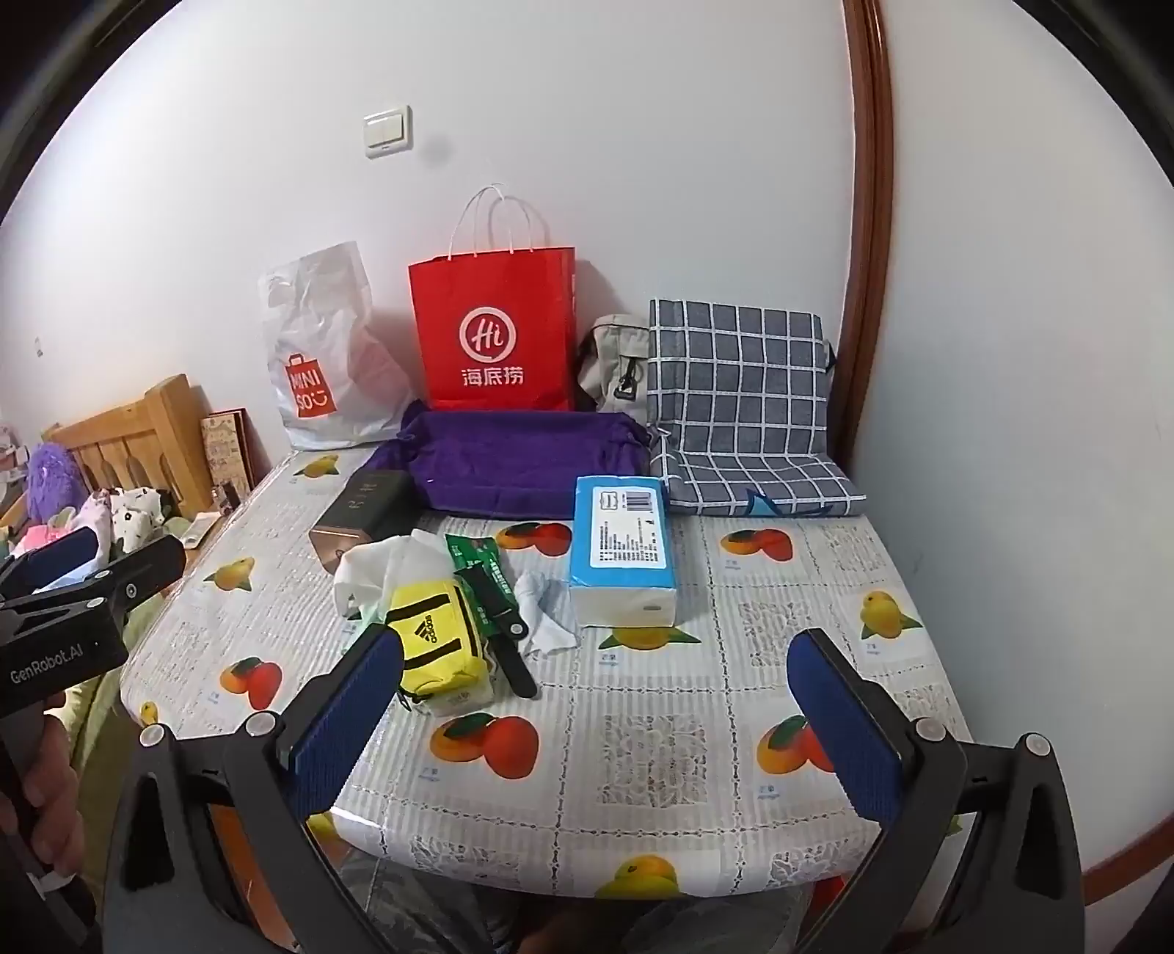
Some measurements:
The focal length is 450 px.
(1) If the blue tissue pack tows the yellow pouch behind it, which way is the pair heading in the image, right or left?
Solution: right
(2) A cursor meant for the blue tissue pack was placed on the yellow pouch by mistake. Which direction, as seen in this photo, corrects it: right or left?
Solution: right
